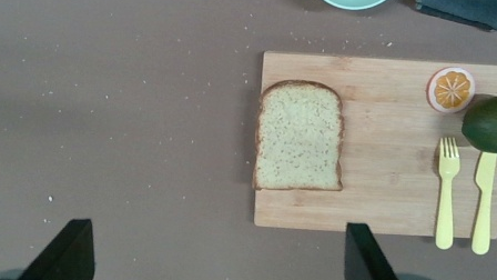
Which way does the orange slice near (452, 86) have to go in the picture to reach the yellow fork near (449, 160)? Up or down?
Down
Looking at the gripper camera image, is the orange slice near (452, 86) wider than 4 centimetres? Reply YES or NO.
YES
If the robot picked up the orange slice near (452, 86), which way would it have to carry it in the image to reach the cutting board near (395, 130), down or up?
Down
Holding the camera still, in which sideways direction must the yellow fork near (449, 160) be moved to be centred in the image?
Left
